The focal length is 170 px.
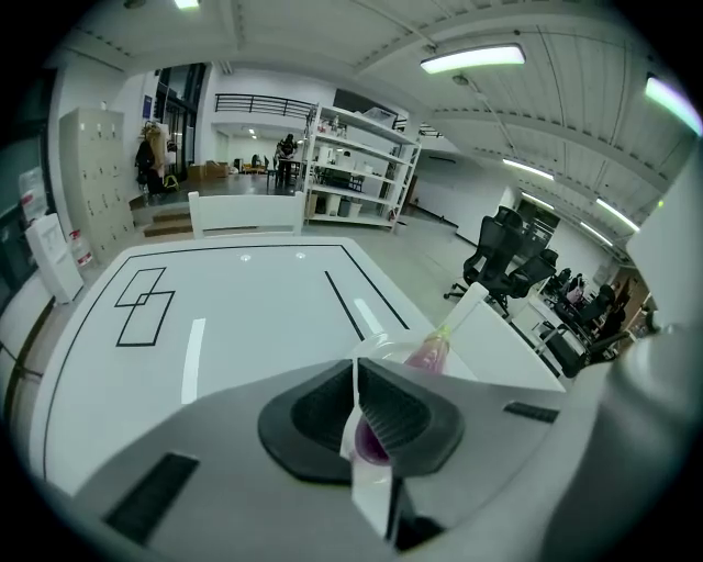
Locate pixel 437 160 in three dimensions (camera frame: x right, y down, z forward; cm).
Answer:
(261.2, -363.2, 412.7)

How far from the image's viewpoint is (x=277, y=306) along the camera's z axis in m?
0.204

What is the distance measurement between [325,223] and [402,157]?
6.535 feet

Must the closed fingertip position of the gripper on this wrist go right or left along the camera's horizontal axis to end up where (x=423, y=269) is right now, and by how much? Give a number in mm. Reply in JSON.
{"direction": "right", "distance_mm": 965}

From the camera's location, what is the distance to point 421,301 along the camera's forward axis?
1.569 meters

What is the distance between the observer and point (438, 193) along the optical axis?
4559 millimetres

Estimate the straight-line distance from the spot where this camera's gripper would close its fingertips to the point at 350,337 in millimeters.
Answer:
87

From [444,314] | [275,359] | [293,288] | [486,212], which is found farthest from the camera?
[486,212]

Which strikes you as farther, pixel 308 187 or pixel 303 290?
pixel 308 187

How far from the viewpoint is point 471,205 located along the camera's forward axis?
3916 millimetres

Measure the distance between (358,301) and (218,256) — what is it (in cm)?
26.4

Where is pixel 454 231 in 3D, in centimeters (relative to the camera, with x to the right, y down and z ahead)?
(316.9, -149.8, 460.1)

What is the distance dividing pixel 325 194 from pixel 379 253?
129.1cm

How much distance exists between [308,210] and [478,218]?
15.125 ft

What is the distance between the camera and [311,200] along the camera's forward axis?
2175 mm

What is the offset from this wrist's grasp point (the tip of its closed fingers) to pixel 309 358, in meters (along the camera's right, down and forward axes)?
(-0.053, 0.030, 0.051)

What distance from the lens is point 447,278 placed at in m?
2.129

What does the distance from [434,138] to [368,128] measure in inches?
116.99

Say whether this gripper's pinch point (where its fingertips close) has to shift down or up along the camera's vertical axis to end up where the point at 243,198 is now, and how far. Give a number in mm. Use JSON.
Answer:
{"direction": "up", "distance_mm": 290}

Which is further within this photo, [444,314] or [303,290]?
[444,314]

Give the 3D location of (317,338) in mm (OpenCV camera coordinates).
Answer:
(-40, 69, 183)

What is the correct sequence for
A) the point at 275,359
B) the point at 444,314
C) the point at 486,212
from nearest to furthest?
the point at 275,359 < the point at 444,314 < the point at 486,212

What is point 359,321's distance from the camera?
0.218 m

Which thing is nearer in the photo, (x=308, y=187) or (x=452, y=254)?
(x=308, y=187)

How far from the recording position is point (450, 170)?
3961mm

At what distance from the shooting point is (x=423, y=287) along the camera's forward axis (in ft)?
5.911

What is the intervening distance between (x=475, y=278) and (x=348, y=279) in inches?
63.96
